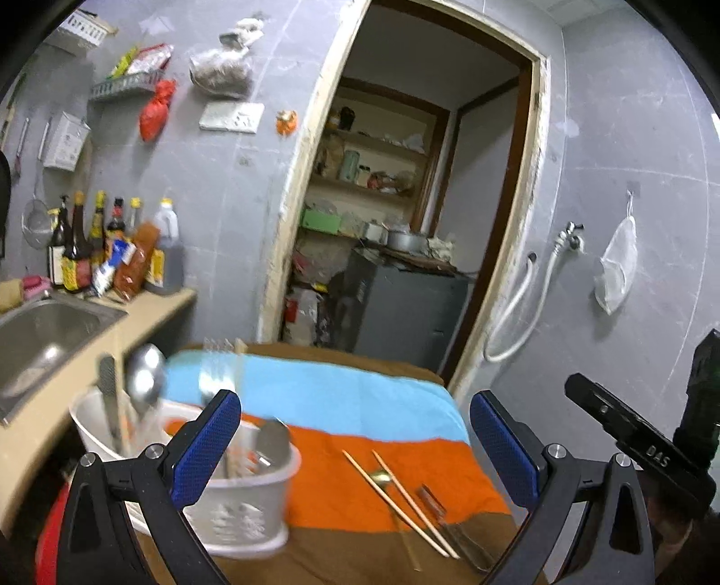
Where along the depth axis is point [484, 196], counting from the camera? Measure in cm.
125.1 cm
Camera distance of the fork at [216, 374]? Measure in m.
0.394 m
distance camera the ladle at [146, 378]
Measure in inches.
7.3 in
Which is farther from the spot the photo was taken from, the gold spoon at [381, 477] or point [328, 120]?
Point [328, 120]
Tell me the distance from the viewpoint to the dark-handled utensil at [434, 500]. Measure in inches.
11.2 in
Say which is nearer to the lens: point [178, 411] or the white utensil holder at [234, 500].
The white utensil holder at [234, 500]
